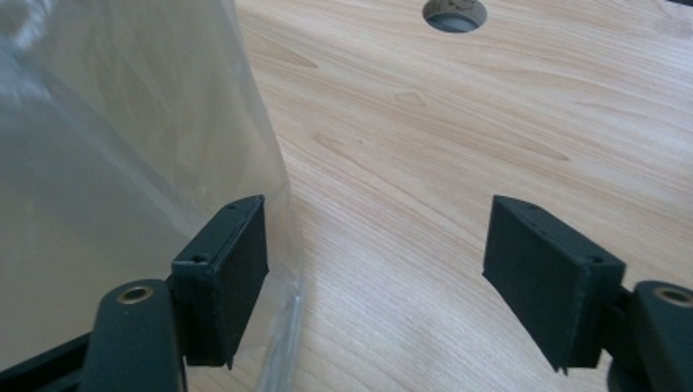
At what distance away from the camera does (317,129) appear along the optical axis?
22.9 cm

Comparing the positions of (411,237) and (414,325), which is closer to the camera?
(414,325)

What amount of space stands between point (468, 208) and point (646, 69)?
0.17m

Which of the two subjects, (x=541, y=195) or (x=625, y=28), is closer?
(x=541, y=195)

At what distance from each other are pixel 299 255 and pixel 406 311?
61mm

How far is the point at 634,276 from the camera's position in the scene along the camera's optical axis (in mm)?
173

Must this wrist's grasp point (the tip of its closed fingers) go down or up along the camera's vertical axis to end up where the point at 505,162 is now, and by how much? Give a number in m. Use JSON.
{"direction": "up", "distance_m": 0.026}

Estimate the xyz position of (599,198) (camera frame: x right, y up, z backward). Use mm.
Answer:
(140, -2, -194)

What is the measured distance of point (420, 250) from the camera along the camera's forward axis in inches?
7.35

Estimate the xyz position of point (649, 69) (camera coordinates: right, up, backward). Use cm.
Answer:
(20.5, 8.5, -23.7)

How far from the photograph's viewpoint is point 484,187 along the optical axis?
0.664 ft

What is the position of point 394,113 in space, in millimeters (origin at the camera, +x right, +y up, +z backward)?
(32, 54, -232)

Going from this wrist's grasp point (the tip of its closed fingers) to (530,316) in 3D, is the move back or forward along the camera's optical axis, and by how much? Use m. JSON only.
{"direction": "back", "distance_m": 0.030}

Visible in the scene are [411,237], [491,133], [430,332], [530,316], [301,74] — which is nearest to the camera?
[530,316]

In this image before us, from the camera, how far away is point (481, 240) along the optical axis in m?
0.19

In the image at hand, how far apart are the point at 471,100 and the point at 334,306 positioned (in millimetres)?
158

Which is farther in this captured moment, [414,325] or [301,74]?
[301,74]

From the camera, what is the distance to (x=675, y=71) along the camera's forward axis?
23.5 cm

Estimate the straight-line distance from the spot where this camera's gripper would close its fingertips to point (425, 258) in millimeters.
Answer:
84

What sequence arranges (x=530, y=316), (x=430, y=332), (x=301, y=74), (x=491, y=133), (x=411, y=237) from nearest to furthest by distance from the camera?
(x=530, y=316), (x=430, y=332), (x=411, y=237), (x=491, y=133), (x=301, y=74)

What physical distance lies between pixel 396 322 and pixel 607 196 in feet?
0.45

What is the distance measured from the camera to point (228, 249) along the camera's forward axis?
0.242 feet

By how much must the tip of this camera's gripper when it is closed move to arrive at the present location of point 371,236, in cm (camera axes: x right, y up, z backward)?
(0.5, -1.5, -8.0)

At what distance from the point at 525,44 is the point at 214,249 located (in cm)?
27.0

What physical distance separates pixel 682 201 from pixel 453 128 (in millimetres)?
127

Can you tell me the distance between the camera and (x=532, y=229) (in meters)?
0.08

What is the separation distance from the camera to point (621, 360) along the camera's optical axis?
6.4 cm
